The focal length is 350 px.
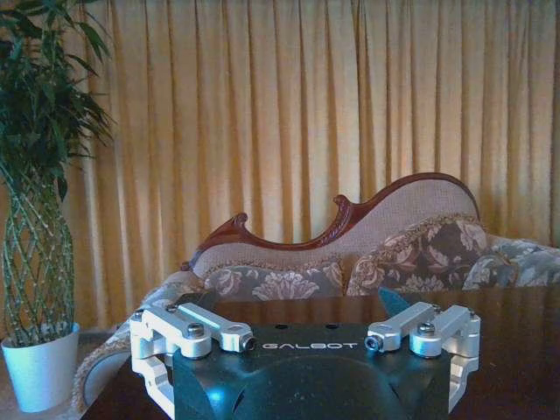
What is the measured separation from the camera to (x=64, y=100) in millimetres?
1641

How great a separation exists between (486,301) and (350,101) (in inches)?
76.19

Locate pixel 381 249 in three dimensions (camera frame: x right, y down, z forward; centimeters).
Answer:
(49.4, 17.9, 171.6)

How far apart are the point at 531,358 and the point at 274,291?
4.000 ft

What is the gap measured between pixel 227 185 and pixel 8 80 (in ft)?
4.181

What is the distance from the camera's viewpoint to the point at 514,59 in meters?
2.486

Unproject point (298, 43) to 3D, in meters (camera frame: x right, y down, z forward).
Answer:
(0.116, -1.167, 2.350)

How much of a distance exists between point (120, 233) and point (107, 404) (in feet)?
7.072

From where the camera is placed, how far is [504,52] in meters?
2.477

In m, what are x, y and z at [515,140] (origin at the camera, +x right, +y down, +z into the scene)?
(1.736, -0.544, 2.538)

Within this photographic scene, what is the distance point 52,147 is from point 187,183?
0.872 meters

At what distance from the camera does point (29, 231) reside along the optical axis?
64.50 inches

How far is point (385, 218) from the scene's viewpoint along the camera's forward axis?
1.900m

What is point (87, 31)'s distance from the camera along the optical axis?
1820mm

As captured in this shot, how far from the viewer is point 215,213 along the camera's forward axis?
2422 millimetres

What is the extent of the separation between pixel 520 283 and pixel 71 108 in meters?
2.096

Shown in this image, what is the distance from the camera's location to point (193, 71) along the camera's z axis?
2.322 metres

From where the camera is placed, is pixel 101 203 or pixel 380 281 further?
pixel 101 203

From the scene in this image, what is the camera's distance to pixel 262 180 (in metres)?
2.417

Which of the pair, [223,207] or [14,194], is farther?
[223,207]

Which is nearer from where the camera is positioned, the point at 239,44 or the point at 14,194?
the point at 14,194
